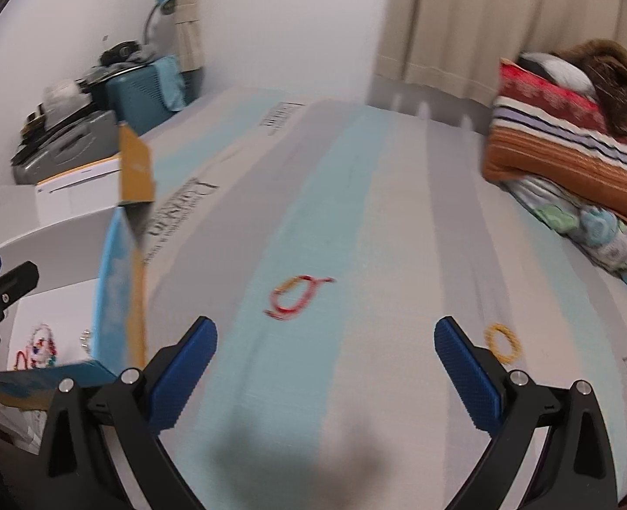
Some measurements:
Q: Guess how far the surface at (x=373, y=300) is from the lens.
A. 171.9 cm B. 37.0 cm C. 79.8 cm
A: B
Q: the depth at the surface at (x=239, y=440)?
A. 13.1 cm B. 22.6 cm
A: B
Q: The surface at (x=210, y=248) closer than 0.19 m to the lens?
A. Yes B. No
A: B
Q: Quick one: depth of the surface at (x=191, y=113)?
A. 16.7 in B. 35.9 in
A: B
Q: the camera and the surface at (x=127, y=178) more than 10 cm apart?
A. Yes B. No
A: A
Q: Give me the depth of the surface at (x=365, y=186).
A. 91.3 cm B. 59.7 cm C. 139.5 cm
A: B
